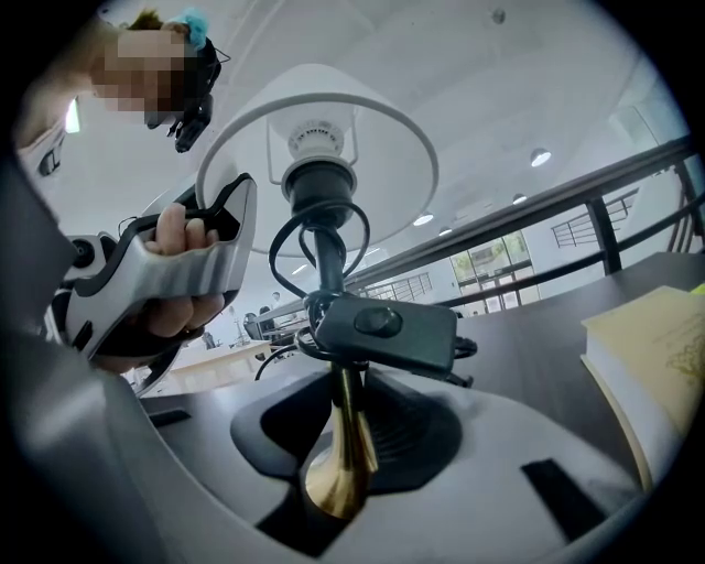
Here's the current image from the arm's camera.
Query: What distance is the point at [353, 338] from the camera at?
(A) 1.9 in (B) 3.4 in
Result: B
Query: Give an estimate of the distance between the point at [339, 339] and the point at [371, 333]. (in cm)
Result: 1.8 cm
